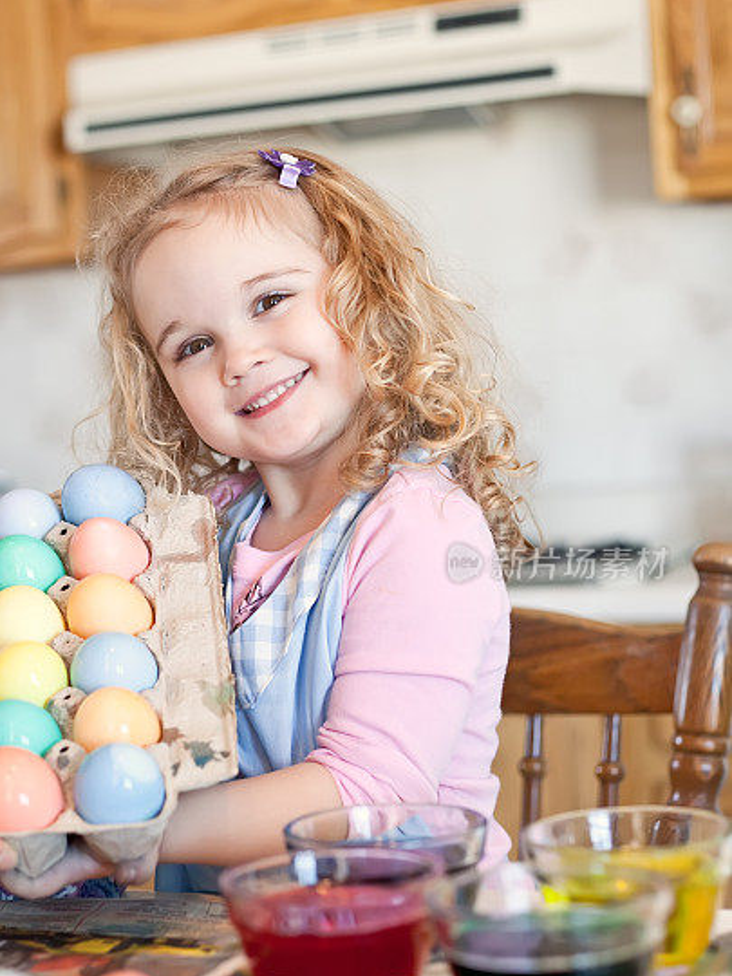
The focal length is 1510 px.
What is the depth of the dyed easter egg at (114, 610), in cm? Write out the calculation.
Endpoints: (65, 608), (152, 608)
Real size ≈ 6.1 cm
Apparent size = 152 - 65 = 87 px
Distance = focal length * real size / apparent size = 1510 * 6.1 / 87 = 105.9 cm
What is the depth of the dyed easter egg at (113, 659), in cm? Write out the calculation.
Endpoints: (69, 666), (158, 666)
Real size ≈ 5.8 cm
Apparent size = 158 - 69 = 89 px
Distance = focal length * real size / apparent size = 1510 * 5.8 / 89 = 98.4 cm
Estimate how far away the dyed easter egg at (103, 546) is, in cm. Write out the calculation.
Endpoints: (67, 550), (149, 550)
Real size ≈ 6.1 cm
Apparent size = 149 - 67 = 82 px
Distance = focal length * real size / apparent size = 1510 * 6.1 / 82 = 112.3 cm
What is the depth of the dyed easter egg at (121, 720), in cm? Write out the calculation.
Endpoints: (72, 721), (160, 721)
Real size ≈ 5.5 cm
Apparent size = 160 - 72 = 88 px
Distance = focal length * real size / apparent size = 1510 * 5.5 / 88 = 94.4 cm
